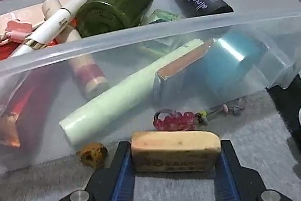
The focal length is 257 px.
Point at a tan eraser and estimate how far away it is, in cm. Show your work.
Pixel: (176, 151)
Edge pixels: (131, 152), (219, 151)
Apparent size = √((219 - 131)² + (152 - 151)²) = 88 px
Actual size ≈ 3.9 cm
Depth = focal length × actual size / apparent size = 257 × 3.9 / 88 = 11.4 cm
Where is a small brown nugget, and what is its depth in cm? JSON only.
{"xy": [94, 153], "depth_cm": 11.5}
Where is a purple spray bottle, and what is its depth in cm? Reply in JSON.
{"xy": [197, 0], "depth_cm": 19.5}
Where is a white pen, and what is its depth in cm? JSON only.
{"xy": [51, 27], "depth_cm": 13.1}
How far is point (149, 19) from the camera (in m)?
0.181
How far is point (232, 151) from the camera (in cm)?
10.8
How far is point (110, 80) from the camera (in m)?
0.089
